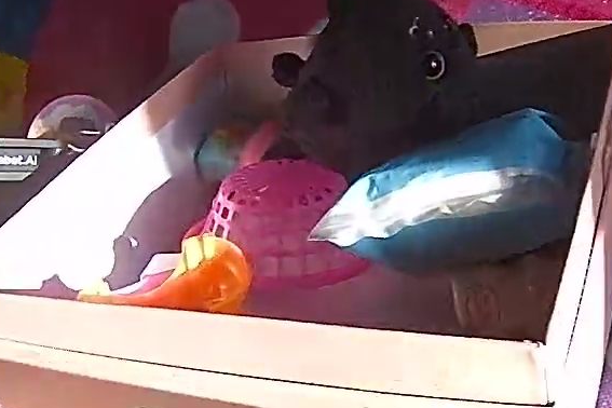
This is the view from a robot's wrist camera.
1. Which side of the orange toy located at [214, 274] needs a block so the blue pouch can't slide sideways into it, left or right, from the camera's view?
Right
2. Does the orange toy appear somewhere other than right of the photo's centre?
Yes
3. Scanning the photo from its right edge to its left, does the centre come before or after the blue pouch?
After
